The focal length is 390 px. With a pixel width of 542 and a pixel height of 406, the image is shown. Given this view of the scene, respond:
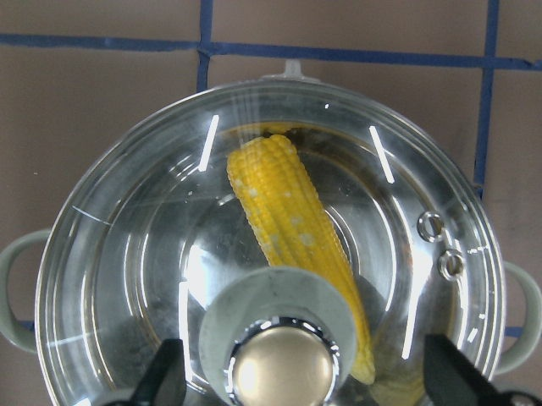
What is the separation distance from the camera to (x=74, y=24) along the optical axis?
0.312 meters

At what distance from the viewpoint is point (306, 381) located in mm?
142

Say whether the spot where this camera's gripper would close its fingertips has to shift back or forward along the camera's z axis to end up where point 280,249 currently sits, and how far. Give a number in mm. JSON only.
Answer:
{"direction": "forward", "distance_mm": 81}

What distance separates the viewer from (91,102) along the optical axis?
318mm

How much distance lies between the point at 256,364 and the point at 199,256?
169 millimetres

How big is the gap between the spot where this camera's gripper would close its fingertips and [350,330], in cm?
2.6

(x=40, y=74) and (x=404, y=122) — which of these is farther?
(x=40, y=74)

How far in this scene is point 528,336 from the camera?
0.756ft

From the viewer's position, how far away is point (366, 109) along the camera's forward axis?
0.666 feet

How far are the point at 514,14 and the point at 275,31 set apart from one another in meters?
0.204

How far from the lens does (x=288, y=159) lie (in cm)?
24.0

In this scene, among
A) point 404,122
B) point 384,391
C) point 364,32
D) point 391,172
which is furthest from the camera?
point 364,32

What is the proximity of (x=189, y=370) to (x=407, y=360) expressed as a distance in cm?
14.1

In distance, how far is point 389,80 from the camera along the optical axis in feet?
1.079

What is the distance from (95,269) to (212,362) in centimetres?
9.4

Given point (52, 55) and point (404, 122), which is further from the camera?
point (52, 55)

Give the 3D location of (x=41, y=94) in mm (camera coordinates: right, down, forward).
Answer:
(-190, -86, 315)

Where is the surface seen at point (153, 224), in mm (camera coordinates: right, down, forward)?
(-82, 16, 263)

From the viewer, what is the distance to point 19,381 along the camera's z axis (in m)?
0.332

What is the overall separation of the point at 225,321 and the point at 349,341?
0.055 m

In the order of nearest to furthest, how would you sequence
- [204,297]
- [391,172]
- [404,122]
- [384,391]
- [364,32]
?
[404,122]
[391,172]
[384,391]
[204,297]
[364,32]

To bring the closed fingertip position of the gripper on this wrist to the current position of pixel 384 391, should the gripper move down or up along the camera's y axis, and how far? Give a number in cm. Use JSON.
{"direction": "down", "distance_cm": 6.2}

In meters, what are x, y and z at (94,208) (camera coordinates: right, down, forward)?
(-0.093, 0.004, 0.199)

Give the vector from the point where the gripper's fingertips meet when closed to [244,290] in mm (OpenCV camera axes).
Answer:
(-24, -21, 8)

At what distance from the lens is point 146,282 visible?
0.270 m

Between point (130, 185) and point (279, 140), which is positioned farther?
point (279, 140)

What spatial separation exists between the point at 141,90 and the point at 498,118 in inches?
11.90
